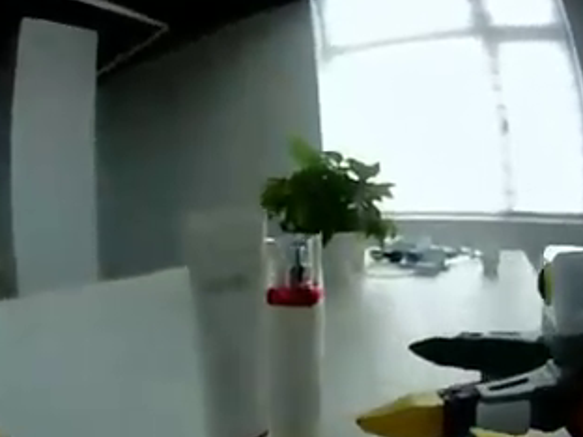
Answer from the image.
Estimate the camera's range to the surface at <501, 183>.
Answer: 211.1 cm
Could you estimate how much farther the surface at <161, 408> is from the camera than the surface at <258, 385>?
Answer: 10.3 cm
For my depth test, please say which of the surface at <238, 68> and the surface at <367, 355> is the farther object.
Answer: the surface at <238, 68>
